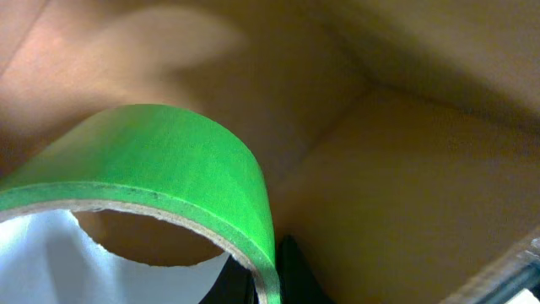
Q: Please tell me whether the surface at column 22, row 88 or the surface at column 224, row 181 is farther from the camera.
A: The surface at column 22, row 88
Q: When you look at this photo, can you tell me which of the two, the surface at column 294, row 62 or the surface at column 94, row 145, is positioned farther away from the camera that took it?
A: The surface at column 294, row 62
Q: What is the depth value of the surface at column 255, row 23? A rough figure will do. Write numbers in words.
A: Twelve centimetres
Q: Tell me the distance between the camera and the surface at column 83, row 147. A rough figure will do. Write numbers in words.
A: Seven centimetres
